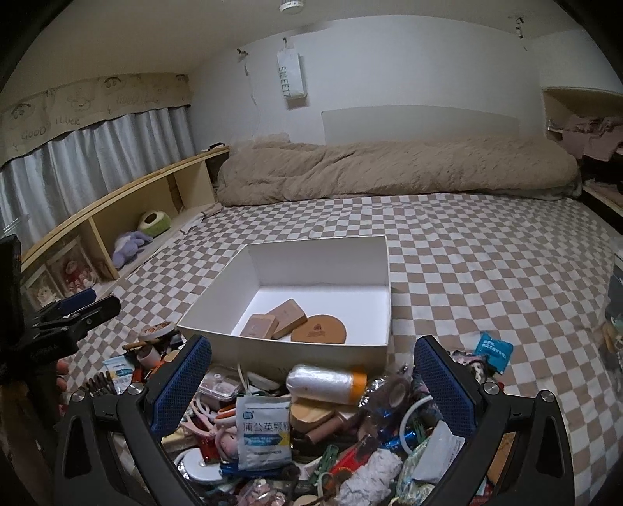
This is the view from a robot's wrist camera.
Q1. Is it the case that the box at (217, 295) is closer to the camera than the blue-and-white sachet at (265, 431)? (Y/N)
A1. N

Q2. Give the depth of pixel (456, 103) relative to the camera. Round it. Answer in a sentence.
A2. In camera coordinates, pixel (456, 103) has a depth of 87 centimeters.

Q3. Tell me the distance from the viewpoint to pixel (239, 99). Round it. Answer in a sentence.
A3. From where the picture was taken, pixel (239, 99) is about 112 centimeters away.

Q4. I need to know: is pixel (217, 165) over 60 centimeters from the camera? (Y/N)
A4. Y

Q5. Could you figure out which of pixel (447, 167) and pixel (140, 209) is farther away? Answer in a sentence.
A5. Checking pixel (447, 167) against pixel (140, 209), the farther from the camera turns out to be pixel (140, 209).

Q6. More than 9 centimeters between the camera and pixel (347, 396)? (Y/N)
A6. Y

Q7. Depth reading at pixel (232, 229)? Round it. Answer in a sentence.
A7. In camera coordinates, pixel (232, 229) has a depth of 89 centimeters.

